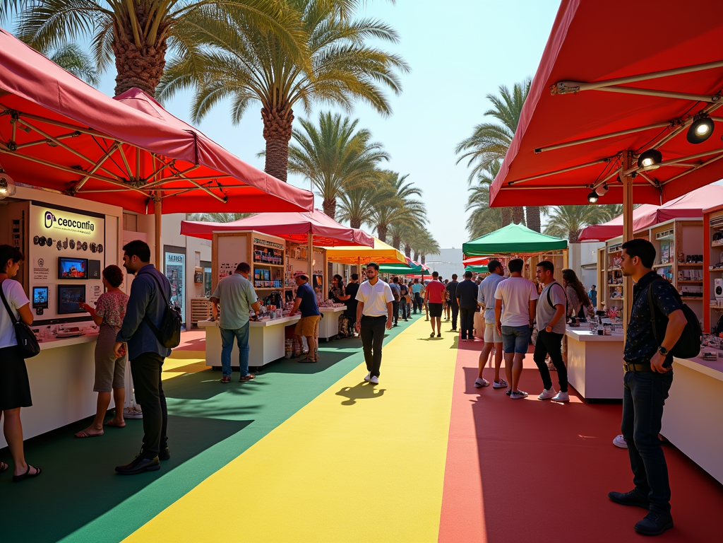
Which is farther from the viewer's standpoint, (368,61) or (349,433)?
(368,61)

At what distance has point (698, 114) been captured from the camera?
426 cm

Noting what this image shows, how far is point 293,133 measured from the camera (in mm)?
23125

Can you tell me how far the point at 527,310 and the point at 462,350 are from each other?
19.8 ft

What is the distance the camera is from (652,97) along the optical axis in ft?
13.8

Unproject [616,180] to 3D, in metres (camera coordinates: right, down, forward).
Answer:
(3.51, -1.25, 7.13)

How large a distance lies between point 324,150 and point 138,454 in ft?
64.4

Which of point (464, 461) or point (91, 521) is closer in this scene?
point (91, 521)

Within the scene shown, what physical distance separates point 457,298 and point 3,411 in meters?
14.1

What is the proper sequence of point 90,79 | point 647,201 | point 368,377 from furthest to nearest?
point 90,79 > point 368,377 > point 647,201

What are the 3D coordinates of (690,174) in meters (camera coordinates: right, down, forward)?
(4.06, -1.20, 6.39)

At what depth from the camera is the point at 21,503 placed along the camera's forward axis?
3936mm

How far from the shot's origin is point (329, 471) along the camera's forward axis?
15.4 ft

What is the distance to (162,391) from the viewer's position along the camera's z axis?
4.92 metres

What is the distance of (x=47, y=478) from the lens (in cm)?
446

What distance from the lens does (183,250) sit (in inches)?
746

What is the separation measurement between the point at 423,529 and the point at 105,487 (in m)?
2.64

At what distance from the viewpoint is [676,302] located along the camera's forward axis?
11.7 feet

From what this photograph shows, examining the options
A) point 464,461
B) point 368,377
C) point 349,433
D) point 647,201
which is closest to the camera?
point 464,461

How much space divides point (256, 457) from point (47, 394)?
8.05 feet

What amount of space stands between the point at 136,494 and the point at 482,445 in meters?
3.36

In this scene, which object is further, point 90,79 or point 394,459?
point 90,79

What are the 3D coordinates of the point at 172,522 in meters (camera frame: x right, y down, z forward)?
(-1.34, 1.78, 3.67)
